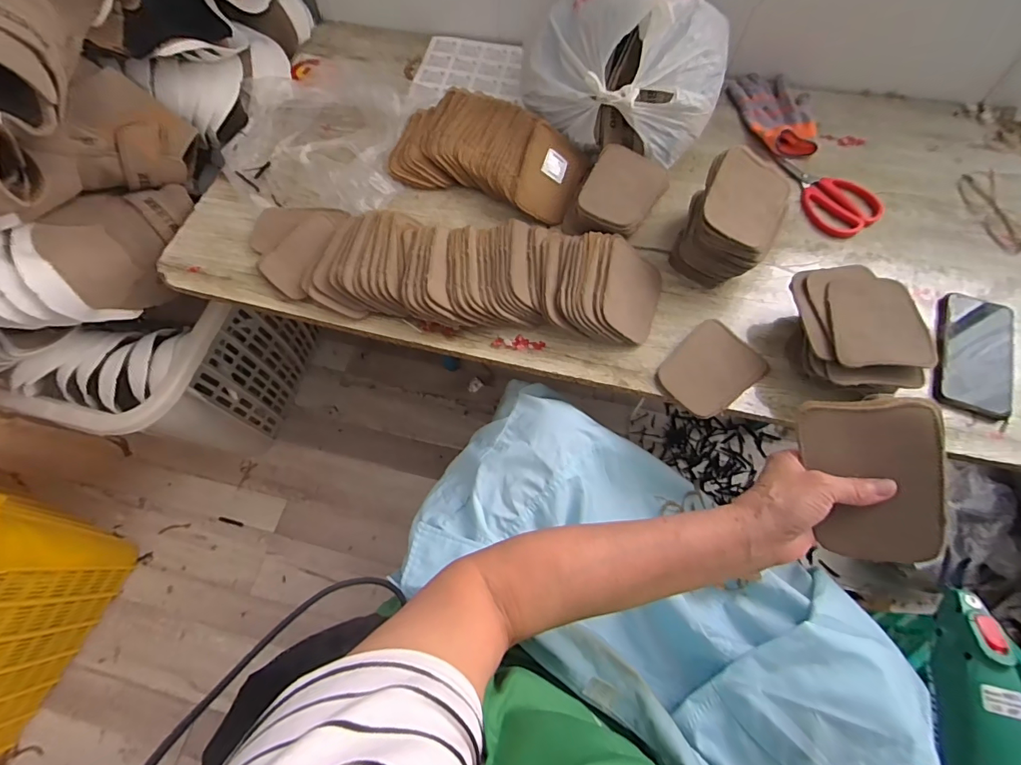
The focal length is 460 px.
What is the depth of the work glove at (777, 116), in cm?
72.4
